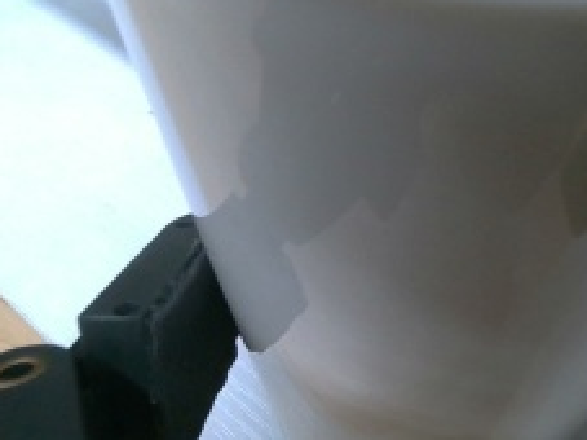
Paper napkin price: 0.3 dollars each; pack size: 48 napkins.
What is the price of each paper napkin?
Each paper napkin costs 0.3 dollars.
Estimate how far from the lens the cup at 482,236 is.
4.1 cm
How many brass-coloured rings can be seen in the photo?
There is one brass-coloured ring.
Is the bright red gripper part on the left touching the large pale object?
The gripper part on the left is black, not bright red, and it appears to be touching the large pale object.
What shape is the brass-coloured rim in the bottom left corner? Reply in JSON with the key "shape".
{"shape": "round"}
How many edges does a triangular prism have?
A triangular prism has nine edges.
